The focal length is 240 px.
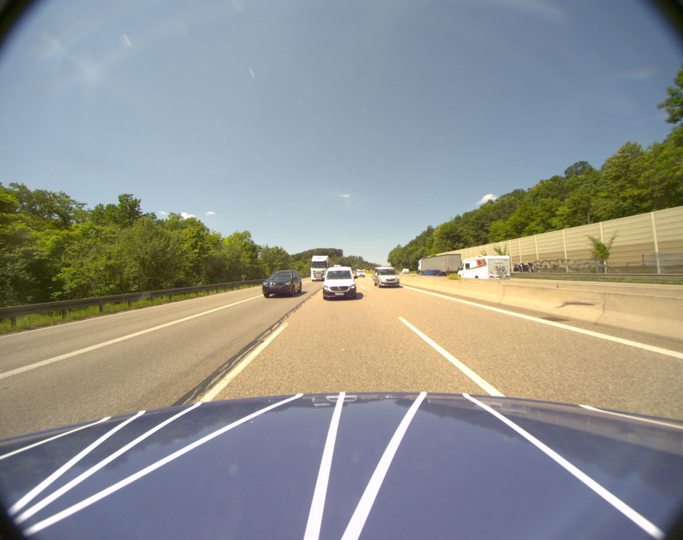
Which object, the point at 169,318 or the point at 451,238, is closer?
the point at 169,318

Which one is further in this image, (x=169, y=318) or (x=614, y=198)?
(x=614, y=198)

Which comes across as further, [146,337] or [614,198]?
[614,198]

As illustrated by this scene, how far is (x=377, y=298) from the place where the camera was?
13.5 metres

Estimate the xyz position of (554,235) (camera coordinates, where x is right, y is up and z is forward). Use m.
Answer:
(26.30, 4.59, 29.81)

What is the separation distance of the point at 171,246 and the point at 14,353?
619 inches

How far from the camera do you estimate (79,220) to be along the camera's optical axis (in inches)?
1271

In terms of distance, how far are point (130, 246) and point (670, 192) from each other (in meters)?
49.5

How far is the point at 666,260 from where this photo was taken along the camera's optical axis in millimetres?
19775

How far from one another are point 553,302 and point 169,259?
26832 mm

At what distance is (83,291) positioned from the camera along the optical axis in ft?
55.5

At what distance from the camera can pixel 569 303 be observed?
6.65 metres

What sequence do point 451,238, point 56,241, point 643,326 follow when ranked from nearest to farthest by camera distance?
1. point 643,326
2. point 56,241
3. point 451,238

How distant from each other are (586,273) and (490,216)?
62811mm

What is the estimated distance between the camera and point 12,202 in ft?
54.5

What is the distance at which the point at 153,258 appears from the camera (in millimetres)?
18800

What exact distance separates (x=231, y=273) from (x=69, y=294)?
20.9m

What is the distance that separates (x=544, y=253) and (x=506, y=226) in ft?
81.2

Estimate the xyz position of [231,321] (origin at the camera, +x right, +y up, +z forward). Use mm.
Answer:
(-3894, -1717, 8401)

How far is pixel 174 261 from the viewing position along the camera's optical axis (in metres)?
20.0

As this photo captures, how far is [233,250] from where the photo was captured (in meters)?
35.8

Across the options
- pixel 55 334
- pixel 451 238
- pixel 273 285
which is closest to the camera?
pixel 55 334

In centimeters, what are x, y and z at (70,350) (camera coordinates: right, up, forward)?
(-635, -181, 559)
